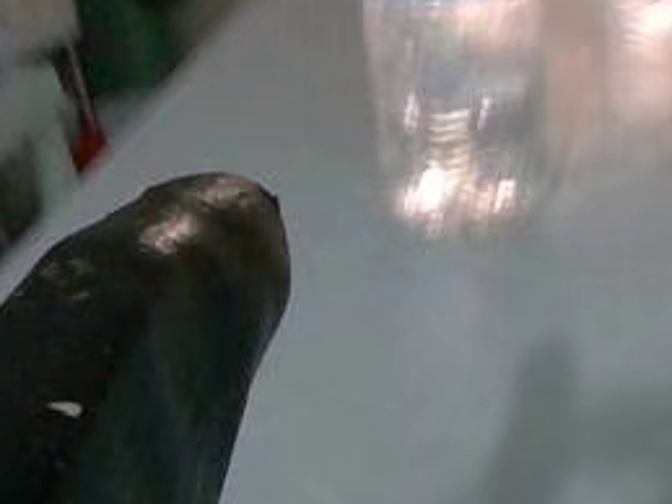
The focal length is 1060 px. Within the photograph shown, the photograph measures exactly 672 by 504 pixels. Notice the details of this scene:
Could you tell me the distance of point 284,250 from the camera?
4.17 inches

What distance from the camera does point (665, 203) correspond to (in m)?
0.39

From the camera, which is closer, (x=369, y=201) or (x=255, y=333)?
(x=255, y=333)

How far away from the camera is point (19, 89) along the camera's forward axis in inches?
48.88

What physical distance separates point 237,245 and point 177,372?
1.6cm

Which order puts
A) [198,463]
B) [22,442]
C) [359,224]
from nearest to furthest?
[22,442], [198,463], [359,224]

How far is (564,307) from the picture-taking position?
341 millimetres

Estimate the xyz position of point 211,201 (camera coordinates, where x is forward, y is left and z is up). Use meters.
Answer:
(0.093, 0.010, 0.004)

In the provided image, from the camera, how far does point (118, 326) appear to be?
7.4cm

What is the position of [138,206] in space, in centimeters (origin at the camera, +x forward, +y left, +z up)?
(9.2, 1.6, 0.4)

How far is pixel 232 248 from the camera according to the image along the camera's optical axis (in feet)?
0.30

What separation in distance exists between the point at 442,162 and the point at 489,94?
0.03 m

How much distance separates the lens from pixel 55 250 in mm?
84

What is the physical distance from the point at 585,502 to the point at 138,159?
27.6 cm

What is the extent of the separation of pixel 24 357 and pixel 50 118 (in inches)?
48.84

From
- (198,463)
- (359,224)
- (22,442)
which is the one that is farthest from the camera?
(359,224)

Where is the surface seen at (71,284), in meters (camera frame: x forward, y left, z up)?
(0.078, 0.018, -0.002)

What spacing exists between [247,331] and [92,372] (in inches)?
1.10

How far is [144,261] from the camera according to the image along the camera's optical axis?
0.08m

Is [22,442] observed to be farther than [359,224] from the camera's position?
No

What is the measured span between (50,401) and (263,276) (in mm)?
33

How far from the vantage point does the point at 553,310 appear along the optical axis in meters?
0.34
